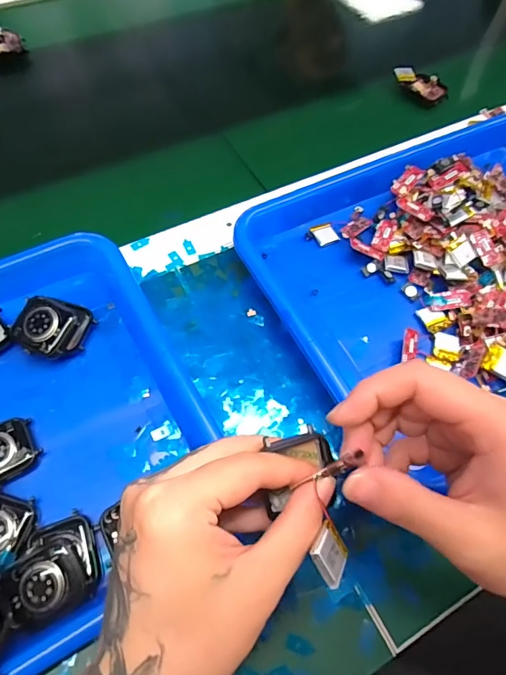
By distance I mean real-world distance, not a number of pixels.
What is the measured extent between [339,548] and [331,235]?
25.5 centimetres

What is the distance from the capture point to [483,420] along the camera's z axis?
0.616 feet

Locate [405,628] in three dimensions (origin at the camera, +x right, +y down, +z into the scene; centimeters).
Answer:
(9.0, 17.2, 26.7)

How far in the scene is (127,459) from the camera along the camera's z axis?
296mm

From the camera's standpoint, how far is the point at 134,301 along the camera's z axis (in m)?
0.324

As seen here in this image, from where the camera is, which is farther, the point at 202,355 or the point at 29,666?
the point at 202,355

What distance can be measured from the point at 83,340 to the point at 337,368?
0.607 feet

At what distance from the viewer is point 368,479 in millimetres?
196

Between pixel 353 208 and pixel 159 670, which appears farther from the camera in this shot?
pixel 353 208

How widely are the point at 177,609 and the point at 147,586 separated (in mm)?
14

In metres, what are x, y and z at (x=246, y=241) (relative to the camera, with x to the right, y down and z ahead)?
(-0.005, -0.074, 0.348)

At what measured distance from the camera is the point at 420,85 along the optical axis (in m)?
0.494

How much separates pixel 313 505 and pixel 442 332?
19.9 centimetres

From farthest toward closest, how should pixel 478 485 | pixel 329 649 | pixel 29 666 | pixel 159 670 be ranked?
pixel 329 649 → pixel 29 666 → pixel 478 485 → pixel 159 670

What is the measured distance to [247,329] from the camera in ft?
1.149

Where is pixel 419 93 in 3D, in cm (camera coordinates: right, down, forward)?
(18.2, -26.6, 49.4)

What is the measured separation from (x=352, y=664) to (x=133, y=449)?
0.594 ft

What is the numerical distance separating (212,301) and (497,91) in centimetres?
110.8

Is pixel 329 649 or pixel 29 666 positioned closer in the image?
pixel 29 666

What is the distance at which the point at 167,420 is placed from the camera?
309 millimetres

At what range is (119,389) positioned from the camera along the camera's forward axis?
0.318 meters

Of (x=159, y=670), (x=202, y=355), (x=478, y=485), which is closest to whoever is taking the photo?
(x=159, y=670)

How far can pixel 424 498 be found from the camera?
195 mm
